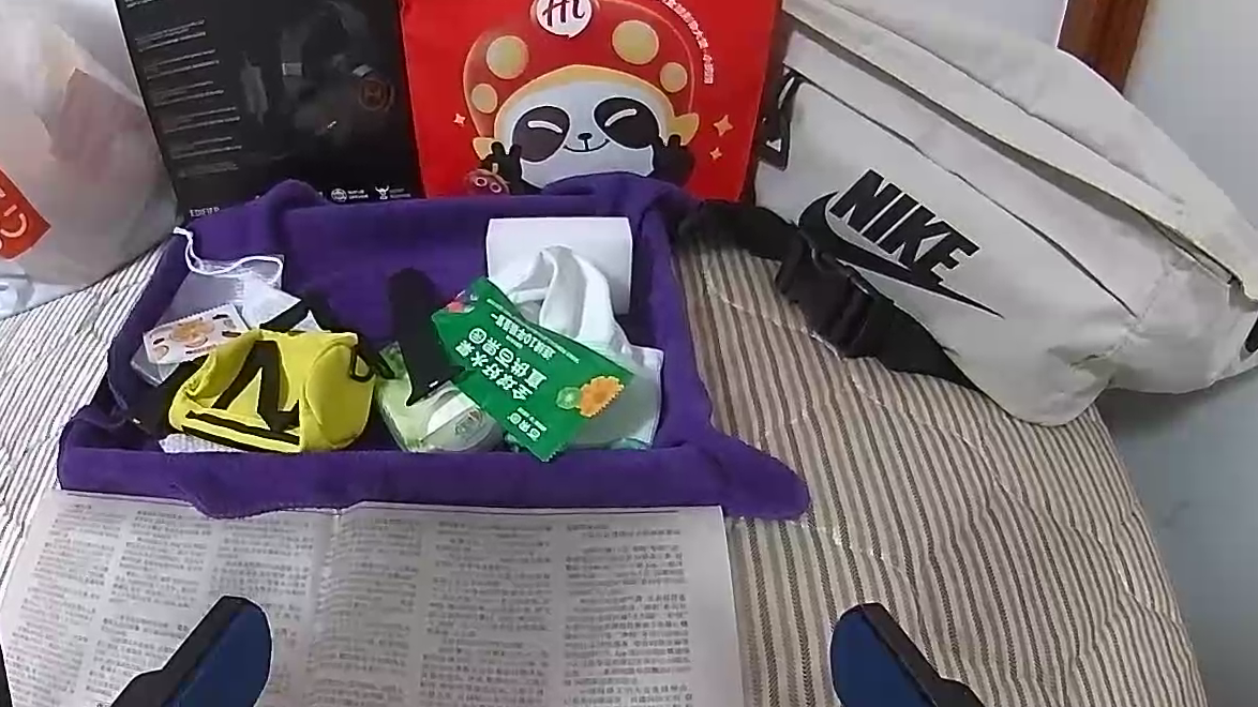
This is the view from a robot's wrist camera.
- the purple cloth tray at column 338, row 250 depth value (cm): 41
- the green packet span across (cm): 5
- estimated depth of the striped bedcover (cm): 28
